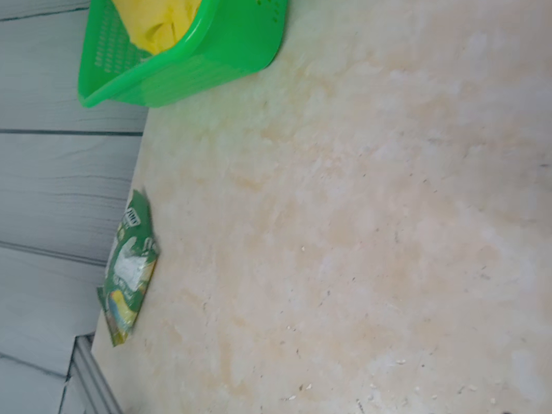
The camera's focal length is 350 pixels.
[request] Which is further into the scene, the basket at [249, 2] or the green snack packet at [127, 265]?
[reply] the green snack packet
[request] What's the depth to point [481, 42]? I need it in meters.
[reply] 0.207 m
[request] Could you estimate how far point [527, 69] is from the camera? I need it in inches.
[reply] 7.2 in
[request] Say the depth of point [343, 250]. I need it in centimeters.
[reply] 26.9 cm
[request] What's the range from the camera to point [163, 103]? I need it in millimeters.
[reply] 499 mm
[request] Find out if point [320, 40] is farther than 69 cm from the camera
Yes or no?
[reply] no
